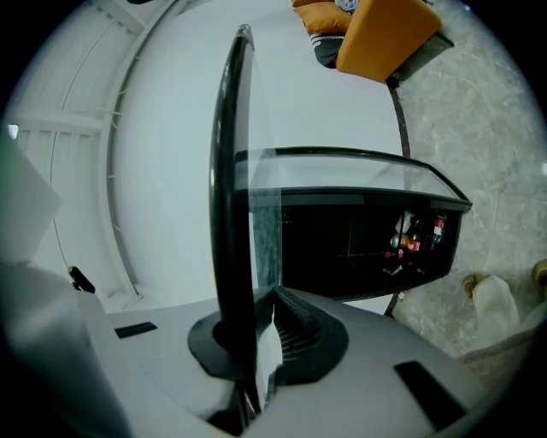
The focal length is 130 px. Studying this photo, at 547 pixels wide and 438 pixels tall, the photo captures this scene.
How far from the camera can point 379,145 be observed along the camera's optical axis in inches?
21.36

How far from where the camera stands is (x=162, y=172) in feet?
2.482

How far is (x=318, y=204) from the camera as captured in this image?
12.37 inches

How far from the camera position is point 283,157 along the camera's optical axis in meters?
0.602

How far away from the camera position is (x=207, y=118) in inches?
25.60

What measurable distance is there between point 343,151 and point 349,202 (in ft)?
1.323

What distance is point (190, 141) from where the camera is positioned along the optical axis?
2.271 feet

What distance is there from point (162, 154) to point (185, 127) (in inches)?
10.60

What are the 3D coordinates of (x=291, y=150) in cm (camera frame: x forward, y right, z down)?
(56.7, 8.2, -33.8)

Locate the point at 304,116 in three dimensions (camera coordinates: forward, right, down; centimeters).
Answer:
(60.5, 17.4, -59.1)

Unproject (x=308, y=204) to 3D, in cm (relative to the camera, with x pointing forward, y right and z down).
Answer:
(31.3, 8.5, -4.2)

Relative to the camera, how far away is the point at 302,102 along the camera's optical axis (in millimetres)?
587

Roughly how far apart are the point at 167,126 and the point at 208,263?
109.0 cm

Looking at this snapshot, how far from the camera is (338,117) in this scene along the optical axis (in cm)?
57.7

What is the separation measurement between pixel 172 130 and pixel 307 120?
3.096ft

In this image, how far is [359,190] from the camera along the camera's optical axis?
0.922 ft

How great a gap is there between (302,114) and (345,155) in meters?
0.348
